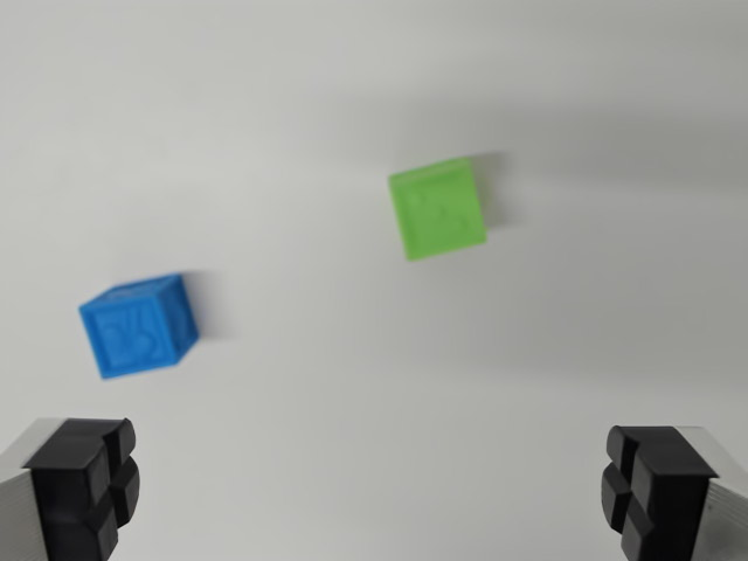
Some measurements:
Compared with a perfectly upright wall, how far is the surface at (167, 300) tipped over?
Roughly 1°

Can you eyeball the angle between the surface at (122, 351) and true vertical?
Roughly 86°

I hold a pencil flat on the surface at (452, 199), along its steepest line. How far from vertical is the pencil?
Roughly 86°

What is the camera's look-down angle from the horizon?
Roughly 77°

